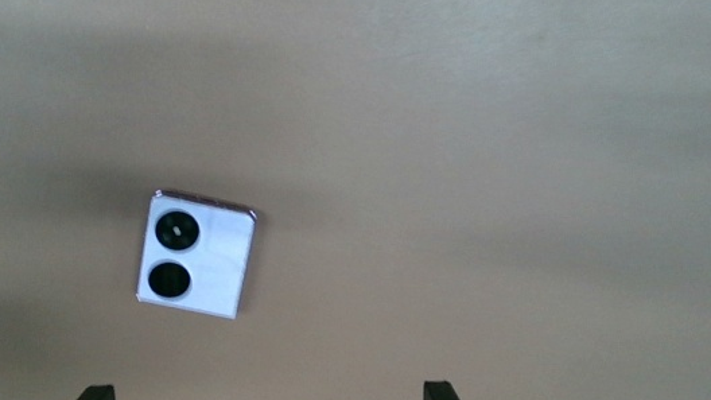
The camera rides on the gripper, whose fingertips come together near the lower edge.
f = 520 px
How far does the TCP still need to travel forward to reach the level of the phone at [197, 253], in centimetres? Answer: 21.6
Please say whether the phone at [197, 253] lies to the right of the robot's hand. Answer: no
